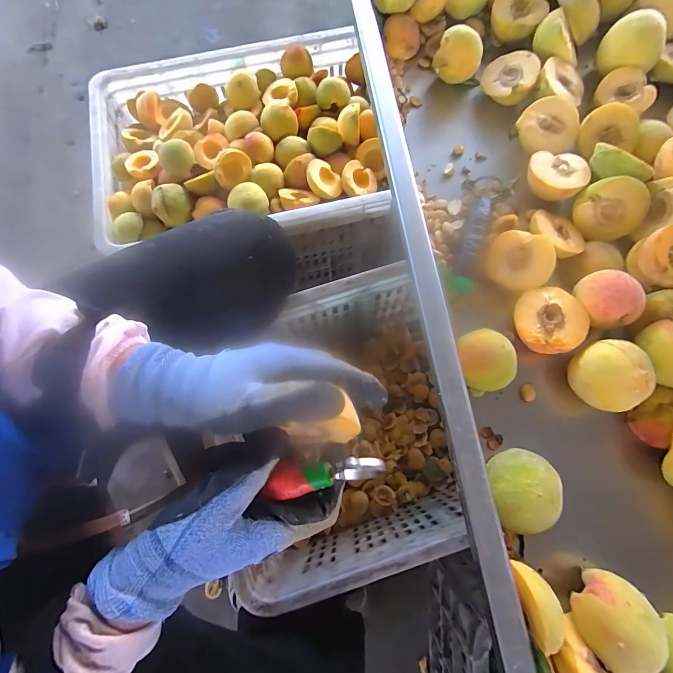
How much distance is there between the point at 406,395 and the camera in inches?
28.80

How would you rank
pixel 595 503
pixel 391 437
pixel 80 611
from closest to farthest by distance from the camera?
pixel 80 611 < pixel 595 503 < pixel 391 437

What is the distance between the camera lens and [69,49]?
1.093 meters

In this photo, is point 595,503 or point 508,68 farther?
point 508,68

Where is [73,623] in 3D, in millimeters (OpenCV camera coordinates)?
(-150, 164, 209)

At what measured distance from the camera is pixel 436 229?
37.3 centimetres

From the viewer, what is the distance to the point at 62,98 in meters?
1.023

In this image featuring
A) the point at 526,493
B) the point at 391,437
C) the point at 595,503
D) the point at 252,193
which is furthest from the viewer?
the point at 391,437

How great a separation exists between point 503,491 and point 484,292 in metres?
0.179

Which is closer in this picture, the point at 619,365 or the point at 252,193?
the point at 619,365

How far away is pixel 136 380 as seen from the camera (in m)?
0.234

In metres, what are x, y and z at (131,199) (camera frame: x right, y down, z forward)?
(-0.326, -0.218, 0.581)

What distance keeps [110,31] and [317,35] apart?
86.3cm

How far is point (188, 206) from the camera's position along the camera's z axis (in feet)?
1.842

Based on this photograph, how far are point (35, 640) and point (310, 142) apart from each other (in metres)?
0.659

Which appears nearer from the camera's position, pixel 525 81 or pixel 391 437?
pixel 525 81

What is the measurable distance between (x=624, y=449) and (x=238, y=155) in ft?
1.980

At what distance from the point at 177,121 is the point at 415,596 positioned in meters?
0.974

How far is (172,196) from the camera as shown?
557 mm

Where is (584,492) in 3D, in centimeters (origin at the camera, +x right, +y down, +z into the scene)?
(24.9, 15.7, 36.8)

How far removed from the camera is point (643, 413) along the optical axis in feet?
1.067

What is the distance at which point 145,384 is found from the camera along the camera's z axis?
0.235m

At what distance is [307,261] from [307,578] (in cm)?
51.1
